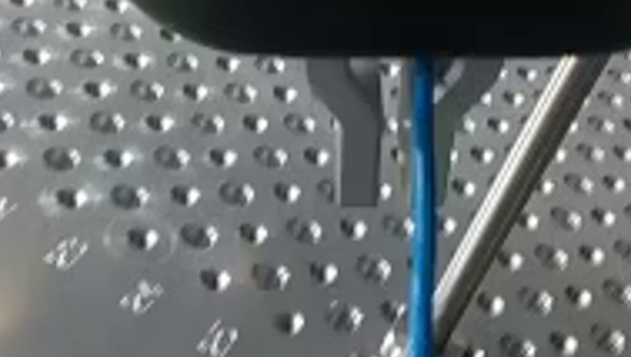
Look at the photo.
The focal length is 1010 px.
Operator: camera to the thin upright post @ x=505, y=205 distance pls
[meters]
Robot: 0.203
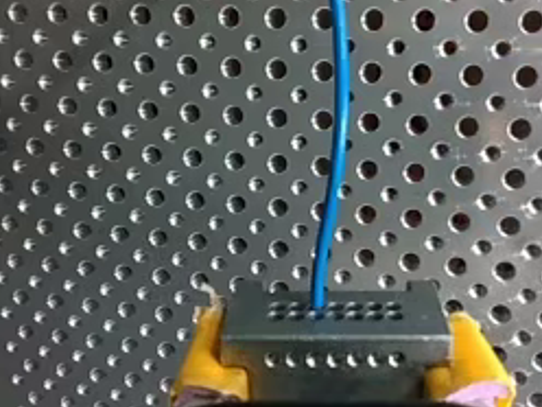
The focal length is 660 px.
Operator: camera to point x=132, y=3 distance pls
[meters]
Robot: 0.291
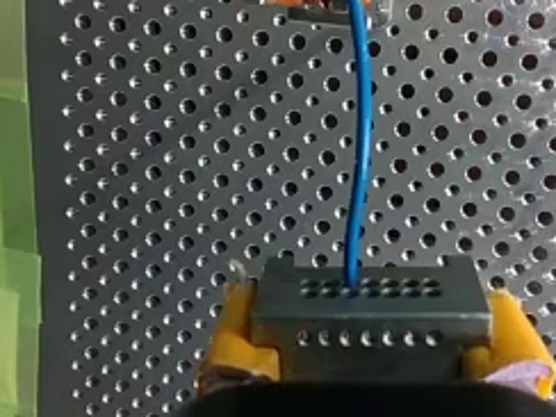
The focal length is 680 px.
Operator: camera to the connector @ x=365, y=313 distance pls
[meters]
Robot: 0.126
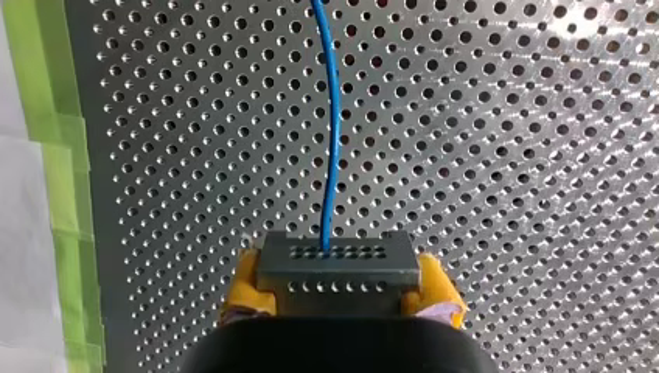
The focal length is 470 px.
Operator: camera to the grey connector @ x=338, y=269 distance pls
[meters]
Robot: 0.127
